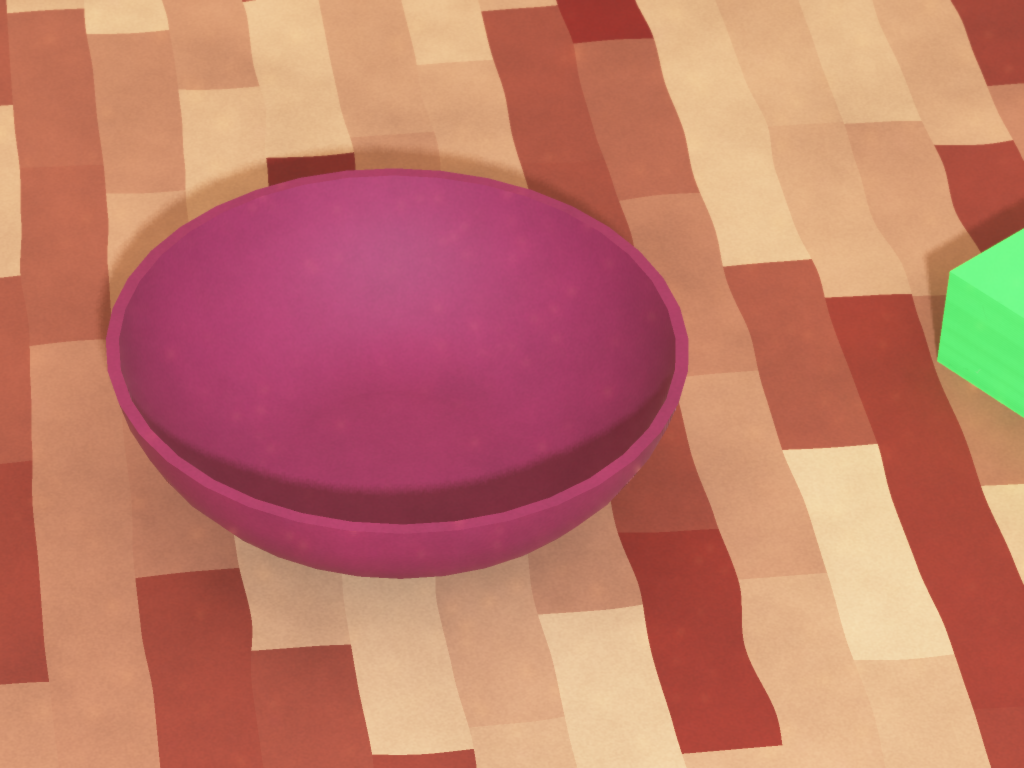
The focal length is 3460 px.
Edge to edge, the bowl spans 13.2cm.
